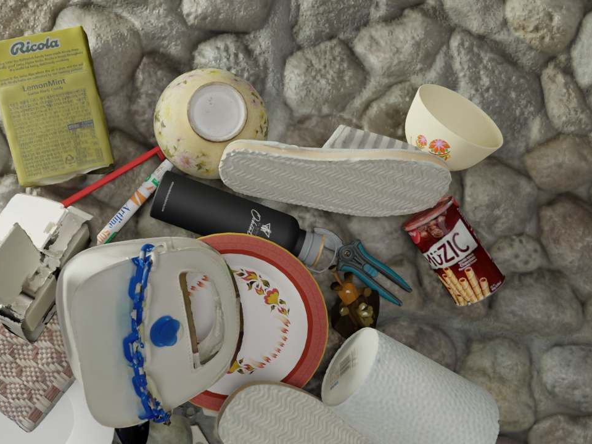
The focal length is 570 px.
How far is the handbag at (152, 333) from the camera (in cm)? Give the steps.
Edges: (148, 238), (148, 421)
True span parallel to the image plane ≈ 19.9 cm
Span in pixels = 421 - 238 = 183 px
Depth = focal length * true span / span in pixels = 570 * 19.9 / 183 = 62.0 cm
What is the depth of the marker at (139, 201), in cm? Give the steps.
Edges: (170, 162), (97, 245)
True span parallel to the image plane ≈ 13.9 cm
Span in pixels = sqrt((170 - 97)^2 + (245 - 162)^2) = 111 px
Depth = focal length * true span / span in pixels = 570 * 13.9 / 111 = 71.4 cm
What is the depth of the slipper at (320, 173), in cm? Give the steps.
Edges: (225, 148), (448, 192)
True span parallel to the image plane ≈ 27.2 cm
Span in pixels = sqrt((448 - 225)^2 + (192 - 148)^2) = 227 px
Depth = focal length * true span / span in pixels = 570 * 27.2 / 227 = 68.3 cm
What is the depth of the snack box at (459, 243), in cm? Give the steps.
Edges: (425, 209), (483, 299)
True span parallel to the image plane ≈ 13.3 cm
Span in pixels = sqrt((483 - 425)^2 + (299 - 209)^2) = 107 px
Depth = focal length * true span / span in pixels = 570 * 13.3 / 107 = 70.9 cm
